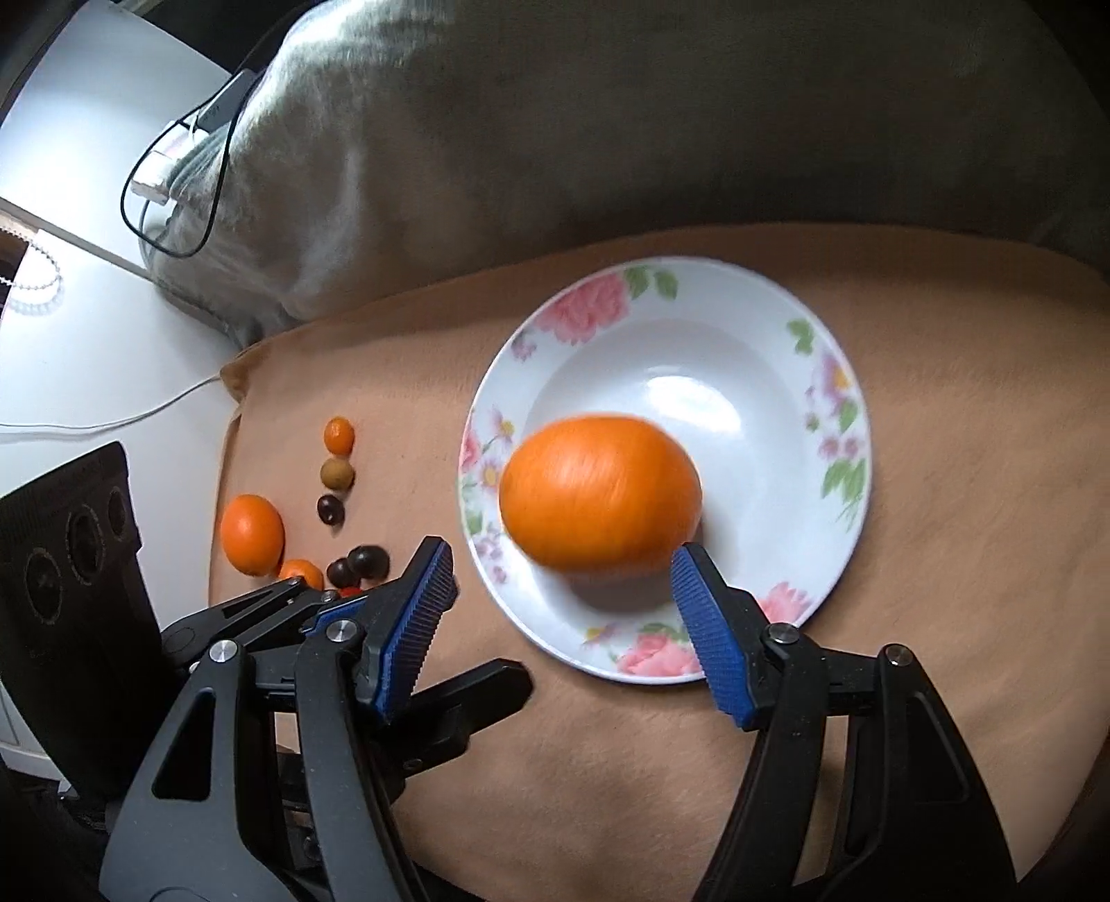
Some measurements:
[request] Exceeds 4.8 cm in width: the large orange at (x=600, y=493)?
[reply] yep
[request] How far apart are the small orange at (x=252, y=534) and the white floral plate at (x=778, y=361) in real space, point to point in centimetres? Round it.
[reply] 40 cm
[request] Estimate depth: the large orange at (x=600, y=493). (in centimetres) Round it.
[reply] 12 cm
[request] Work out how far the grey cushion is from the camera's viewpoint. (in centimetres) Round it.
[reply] 13 cm
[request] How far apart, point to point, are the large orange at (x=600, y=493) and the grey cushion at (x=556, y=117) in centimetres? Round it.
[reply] 14 cm
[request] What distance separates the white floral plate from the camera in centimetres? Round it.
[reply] 16 cm
